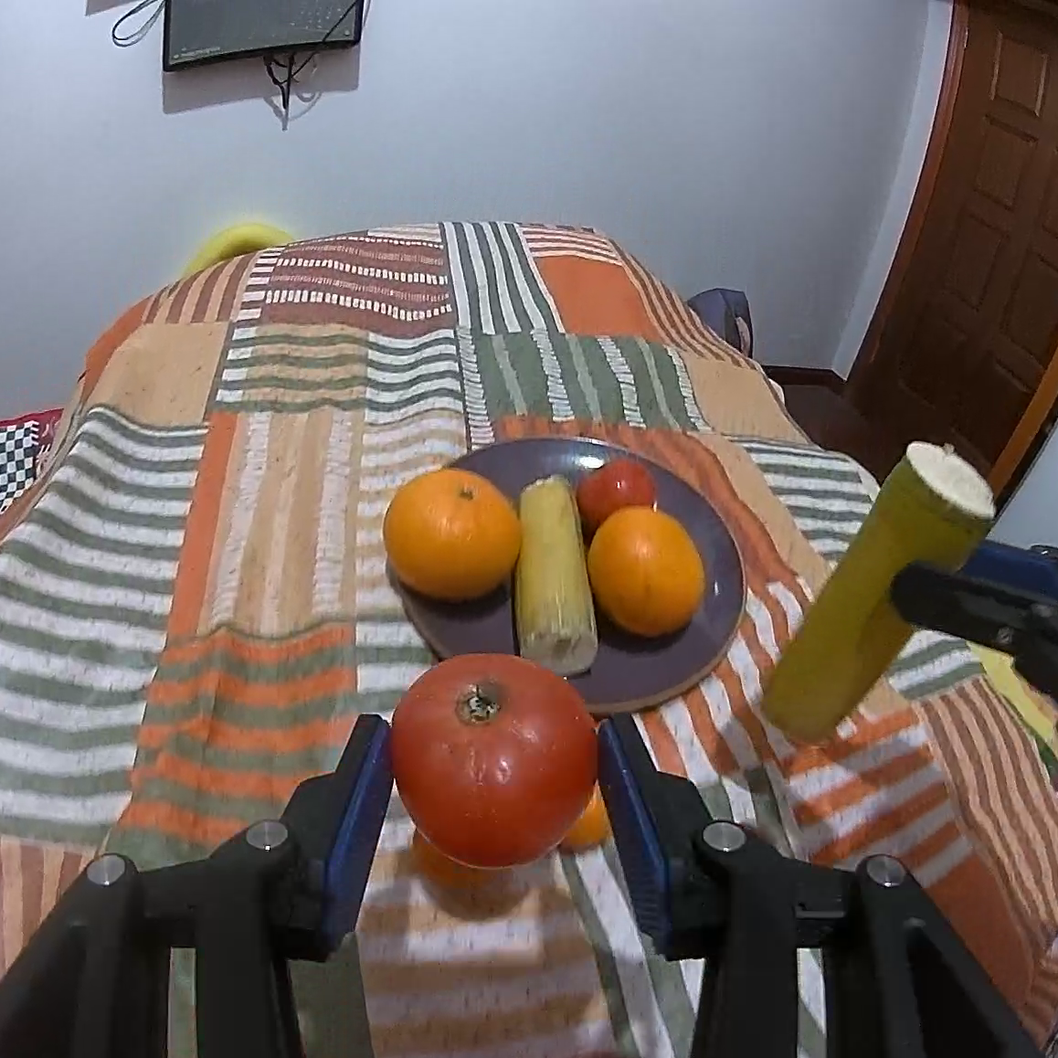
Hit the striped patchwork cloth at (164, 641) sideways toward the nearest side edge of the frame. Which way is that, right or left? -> Left.
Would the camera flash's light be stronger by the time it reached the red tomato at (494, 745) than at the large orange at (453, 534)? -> Yes.
